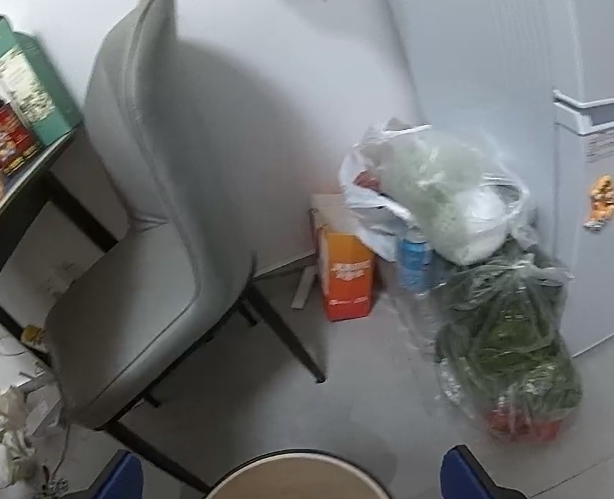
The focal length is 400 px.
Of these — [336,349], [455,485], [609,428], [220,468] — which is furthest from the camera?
[336,349]

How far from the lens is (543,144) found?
0.512 m

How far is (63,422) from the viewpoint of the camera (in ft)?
3.642

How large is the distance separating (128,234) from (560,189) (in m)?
0.891

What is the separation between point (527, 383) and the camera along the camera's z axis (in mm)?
573

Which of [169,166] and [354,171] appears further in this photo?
[354,171]

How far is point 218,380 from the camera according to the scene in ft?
3.344

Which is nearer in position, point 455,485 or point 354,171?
point 455,485

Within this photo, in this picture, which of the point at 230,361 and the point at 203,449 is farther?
the point at 230,361

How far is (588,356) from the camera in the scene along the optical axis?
2.389 ft

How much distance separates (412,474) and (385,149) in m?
0.639

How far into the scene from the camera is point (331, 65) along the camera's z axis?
0.862 m

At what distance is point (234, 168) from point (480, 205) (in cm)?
60.3

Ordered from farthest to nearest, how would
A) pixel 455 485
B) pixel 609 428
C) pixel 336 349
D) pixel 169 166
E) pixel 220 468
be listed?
pixel 336 349 → pixel 220 468 → pixel 609 428 → pixel 169 166 → pixel 455 485

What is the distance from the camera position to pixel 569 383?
1.840 feet

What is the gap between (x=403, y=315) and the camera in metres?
0.933

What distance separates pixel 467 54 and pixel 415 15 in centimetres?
16.6

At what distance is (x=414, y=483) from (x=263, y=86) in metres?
0.905

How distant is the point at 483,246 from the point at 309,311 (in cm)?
61.1

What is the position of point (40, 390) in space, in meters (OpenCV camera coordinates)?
(-0.999, 0.473, 1.187)

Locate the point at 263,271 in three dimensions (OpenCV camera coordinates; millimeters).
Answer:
(-127, 63, 1158)

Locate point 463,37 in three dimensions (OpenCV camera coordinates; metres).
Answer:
(0.258, -0.371, 0.573)

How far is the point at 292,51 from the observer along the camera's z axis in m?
0.830
